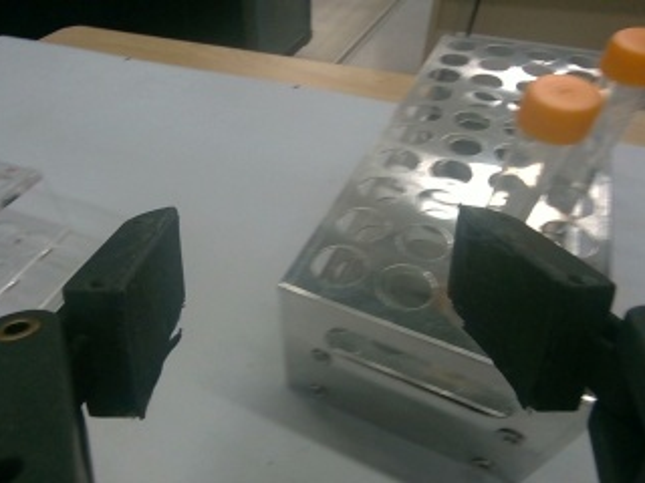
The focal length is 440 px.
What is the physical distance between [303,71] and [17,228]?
0.341 meters

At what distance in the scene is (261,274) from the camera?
0.821 ft

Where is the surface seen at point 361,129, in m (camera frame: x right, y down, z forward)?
(0.031, -0.090, 0.357)

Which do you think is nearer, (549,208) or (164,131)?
(549,208)

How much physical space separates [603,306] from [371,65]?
84.89 inches

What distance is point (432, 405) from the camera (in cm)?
16.1

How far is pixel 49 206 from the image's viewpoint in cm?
28.8

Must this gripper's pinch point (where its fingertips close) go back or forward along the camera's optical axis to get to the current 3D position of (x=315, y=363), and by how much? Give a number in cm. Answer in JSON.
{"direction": "forward", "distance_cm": 6.5}

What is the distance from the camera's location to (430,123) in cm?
22.6

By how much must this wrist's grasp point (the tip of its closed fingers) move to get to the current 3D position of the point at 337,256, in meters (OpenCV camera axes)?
(0.006, -0.001, 0.048)

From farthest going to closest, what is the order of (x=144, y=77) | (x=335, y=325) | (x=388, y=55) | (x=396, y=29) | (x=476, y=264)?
(x=396, y=29) → (x=388, y=55) → (x=144, y=77) → (x=335, y=325) → (x=476, y=264)

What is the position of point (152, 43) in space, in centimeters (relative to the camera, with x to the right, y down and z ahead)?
(-21.5, -25.1, 53.4)

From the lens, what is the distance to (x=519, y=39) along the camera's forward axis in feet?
4.483

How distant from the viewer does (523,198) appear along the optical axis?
0.160 meters

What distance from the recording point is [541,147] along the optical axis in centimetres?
13.6

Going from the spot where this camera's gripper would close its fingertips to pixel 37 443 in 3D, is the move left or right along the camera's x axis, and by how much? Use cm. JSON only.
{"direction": "left", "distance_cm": 3.0}

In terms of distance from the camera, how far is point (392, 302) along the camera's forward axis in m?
0.147

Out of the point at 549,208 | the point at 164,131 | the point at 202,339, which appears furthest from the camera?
the point at 164,131

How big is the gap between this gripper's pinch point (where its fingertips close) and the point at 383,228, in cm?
6.4

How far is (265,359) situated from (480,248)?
0.144 meters

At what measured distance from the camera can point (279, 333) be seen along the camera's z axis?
0.223m

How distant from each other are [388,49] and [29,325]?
2352mm

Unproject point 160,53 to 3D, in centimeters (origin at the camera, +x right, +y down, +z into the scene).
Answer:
(-19.7, -22.8, 51.4)

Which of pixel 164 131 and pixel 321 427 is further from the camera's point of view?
pixel 164 131

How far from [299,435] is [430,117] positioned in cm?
16.7

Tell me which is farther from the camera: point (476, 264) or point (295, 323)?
point (295, 323)

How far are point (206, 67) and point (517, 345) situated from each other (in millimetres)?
484
